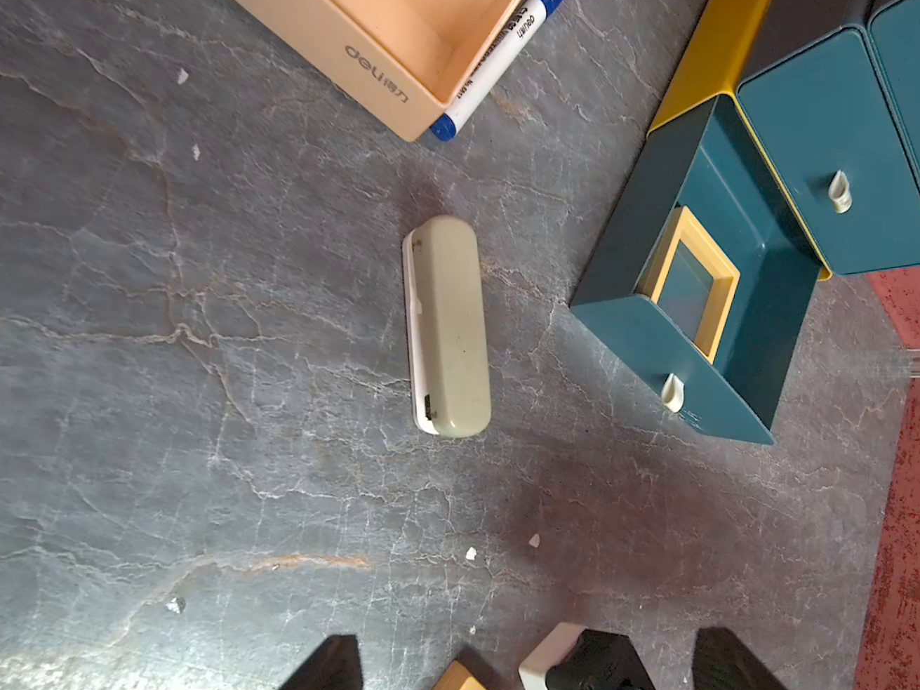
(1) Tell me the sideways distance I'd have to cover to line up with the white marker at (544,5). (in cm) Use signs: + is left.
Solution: -1.1
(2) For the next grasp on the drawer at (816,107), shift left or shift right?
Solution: right
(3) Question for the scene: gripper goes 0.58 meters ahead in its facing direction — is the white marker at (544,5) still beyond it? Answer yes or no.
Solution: No
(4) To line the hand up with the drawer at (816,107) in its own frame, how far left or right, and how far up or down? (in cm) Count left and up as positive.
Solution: [-18.1, 10.1]
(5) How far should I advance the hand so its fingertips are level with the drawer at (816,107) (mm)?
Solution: 275
